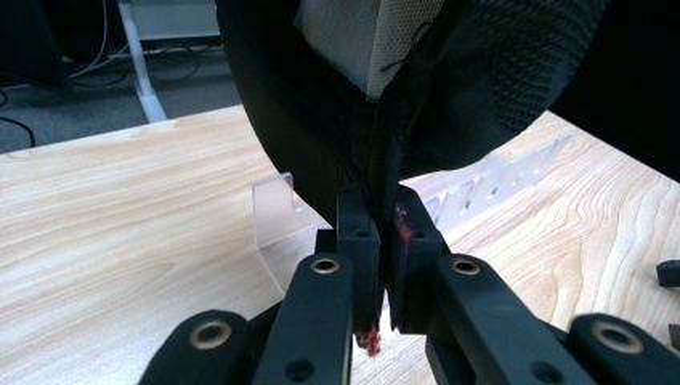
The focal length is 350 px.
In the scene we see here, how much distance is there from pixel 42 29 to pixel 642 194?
1.517 metres

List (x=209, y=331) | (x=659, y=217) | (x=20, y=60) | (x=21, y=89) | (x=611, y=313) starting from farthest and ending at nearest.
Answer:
(x=21, y=89) > (x=20, y=60) > (x=659, y=217) > (x=611, y=313) > (x=209, y=331)

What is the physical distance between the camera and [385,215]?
3.60 inches

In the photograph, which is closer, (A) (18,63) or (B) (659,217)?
(B) (659,217)

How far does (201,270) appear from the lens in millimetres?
245

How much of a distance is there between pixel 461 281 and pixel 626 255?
13.57 inches

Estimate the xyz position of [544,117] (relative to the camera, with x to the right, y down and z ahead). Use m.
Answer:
(0.287, -0.106, 0.487)

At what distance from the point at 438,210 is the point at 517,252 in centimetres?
10.1

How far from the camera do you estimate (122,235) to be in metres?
0.256

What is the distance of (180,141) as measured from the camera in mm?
339

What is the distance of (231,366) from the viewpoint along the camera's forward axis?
0.050m

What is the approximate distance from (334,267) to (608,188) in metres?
0.436

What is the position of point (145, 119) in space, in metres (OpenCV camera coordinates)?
(-0.785, -0.295, 1.393)

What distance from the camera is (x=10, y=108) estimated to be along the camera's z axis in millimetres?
1321

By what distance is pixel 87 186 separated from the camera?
11.11 inches

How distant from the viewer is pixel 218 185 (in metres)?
0.306

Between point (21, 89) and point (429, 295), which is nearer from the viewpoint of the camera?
point (429, 295)

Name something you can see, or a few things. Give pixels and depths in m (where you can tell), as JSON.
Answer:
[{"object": "rack", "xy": [276, 212], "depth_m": 0.247}, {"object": "cap", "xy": [481, 89]}]
